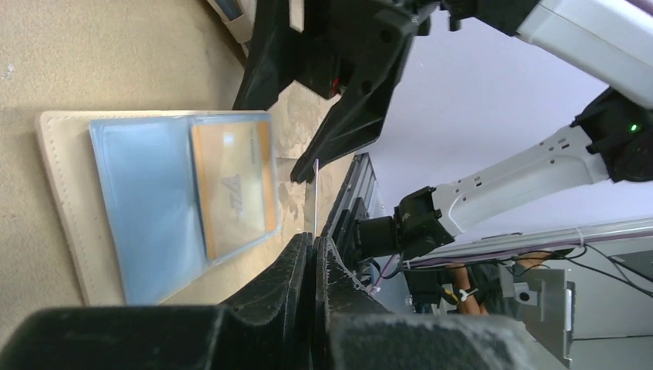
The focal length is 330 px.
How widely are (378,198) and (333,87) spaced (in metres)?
0.561

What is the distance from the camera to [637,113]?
33.4cm

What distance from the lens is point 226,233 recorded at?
22.3cm

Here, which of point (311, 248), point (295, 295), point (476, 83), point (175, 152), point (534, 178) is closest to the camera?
point (295, 295)

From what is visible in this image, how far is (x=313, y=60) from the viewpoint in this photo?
0.859 feet

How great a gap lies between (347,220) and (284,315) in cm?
48.3

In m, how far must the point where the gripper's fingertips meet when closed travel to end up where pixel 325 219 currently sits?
0.315

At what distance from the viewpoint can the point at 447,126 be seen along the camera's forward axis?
2.383 ft

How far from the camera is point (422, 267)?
2.893 feet

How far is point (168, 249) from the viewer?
0.597 feet

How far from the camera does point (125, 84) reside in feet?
0.630

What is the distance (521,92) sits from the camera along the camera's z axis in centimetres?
66.1

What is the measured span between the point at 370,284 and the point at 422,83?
425 millimetres

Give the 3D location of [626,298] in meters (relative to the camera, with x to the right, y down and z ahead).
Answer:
(2.110, 0.800, 2.347)

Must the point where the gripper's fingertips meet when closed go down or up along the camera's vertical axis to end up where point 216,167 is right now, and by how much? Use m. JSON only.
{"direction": "up", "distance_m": 0.037}

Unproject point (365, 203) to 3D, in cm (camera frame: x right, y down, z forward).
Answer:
(7.2, 3.5, 69.3)

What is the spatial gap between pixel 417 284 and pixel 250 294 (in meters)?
0.922

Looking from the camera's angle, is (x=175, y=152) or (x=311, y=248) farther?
(x=175, y=152)

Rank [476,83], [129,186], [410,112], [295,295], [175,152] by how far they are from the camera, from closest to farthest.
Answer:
1. [295,295]
2. [129,186]
3. [175,152]
4. [476,83]
5. [410,112]

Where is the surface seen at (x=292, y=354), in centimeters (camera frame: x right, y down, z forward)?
(-0.8, 3.5, 6.9)

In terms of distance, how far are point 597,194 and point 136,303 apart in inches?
34.04

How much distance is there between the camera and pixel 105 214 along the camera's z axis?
0.159m

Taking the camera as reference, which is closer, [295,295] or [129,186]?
[295,295]

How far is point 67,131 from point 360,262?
1.409 ft

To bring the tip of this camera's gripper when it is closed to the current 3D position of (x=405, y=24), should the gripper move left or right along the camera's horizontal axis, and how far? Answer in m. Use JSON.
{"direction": "right", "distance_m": 0.051}

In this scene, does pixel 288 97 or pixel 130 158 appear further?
pixel 288 97

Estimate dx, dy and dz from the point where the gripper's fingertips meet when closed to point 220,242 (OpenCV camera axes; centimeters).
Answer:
(-6.5, 1.2, 6.9)
